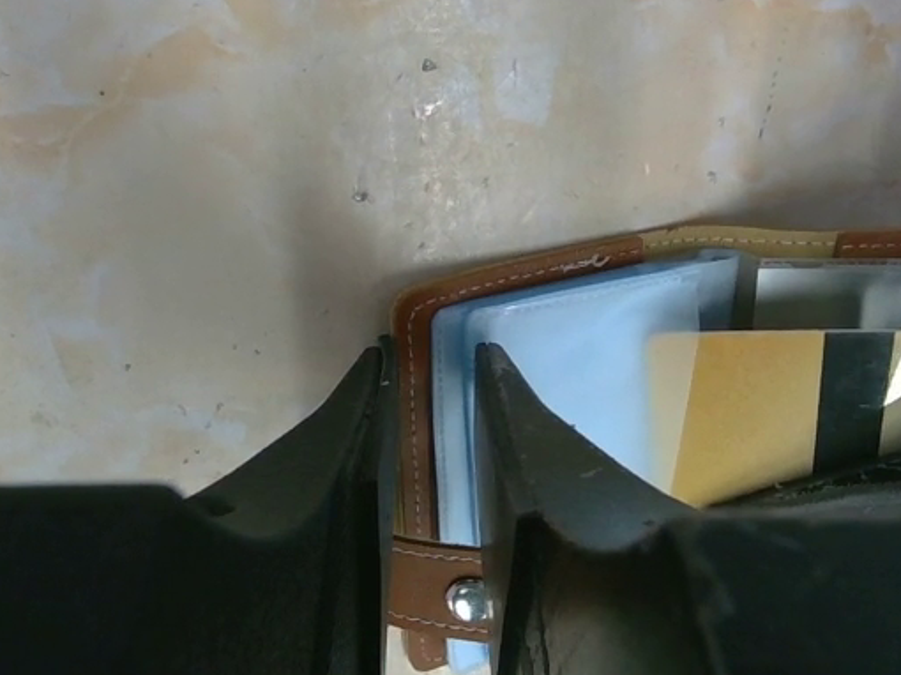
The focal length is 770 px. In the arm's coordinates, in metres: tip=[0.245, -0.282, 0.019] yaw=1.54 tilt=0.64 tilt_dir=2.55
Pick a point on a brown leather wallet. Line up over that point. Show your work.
Brown leather wallet: pixel (430, 564)
Where the gripper would land: (431, 359)
Error right in the picture ≈ -0.004 m
Error up in the picture ≈ -0.044 m
Picture right, in the arm's axes = (cos(yaw), sin(yaw)) = (cos(1.54), sin(1.54)) = (0.031, 1.000)
Picture up, in the arm's axes = (-sin(yaw), cos(yaw)) = (-1.000, 0.031)
Move = error right · picture right + error up · picture up = -0.004 · (0.031, 1.000) + (-0.044) · (-1.000, 0.031) = (0.044, -0.005) m
New position = tip + move = (0.245, -0.282) + (0.044, -0.005) = (0.289, -0.287) m
Distance to move = √(0.044² + (-0.005)²) = 0.044 m
Lined up before the move (within 0.02 m)? 0.044 ≥ 0.02, so no
